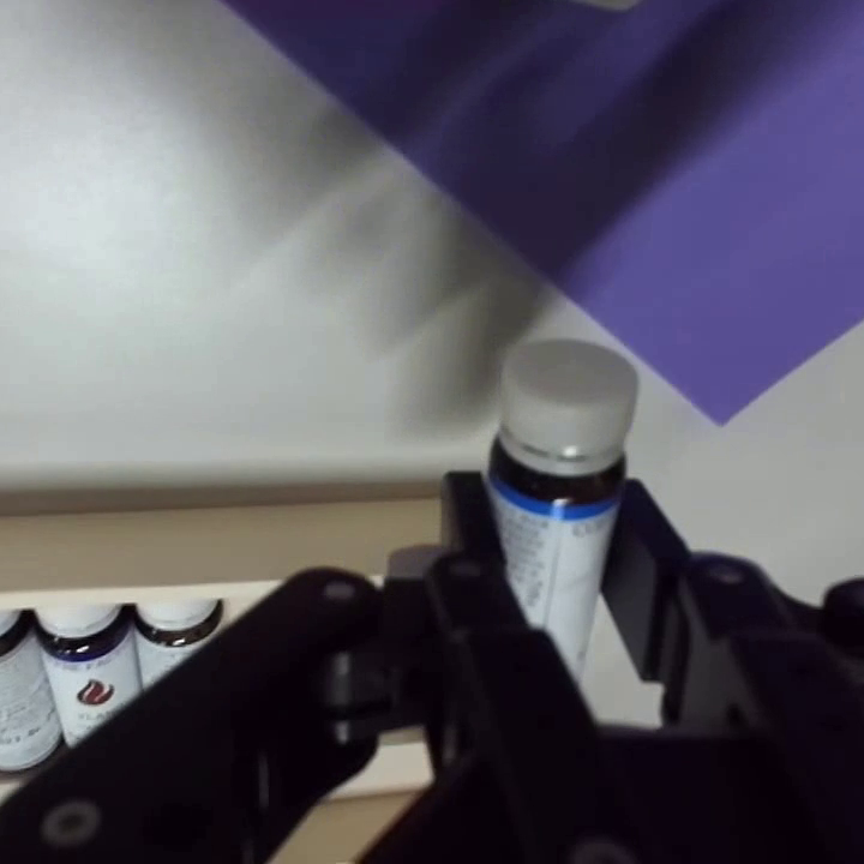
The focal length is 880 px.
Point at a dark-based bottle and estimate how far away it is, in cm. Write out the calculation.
Position in the image: (88, 646)
Edges: (49, 678), (137, 664)
Apparent span = sqrt((137 - 49)**2 + (678 - 664)**2) = 89 px
Physical span ~ 2.2 cm
Depth = focal length * physical span / apparent span = 880 * 2.2 / 89 = 21.8 cm
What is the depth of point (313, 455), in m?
0.228
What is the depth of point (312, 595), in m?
0.118
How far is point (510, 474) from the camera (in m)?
0.151
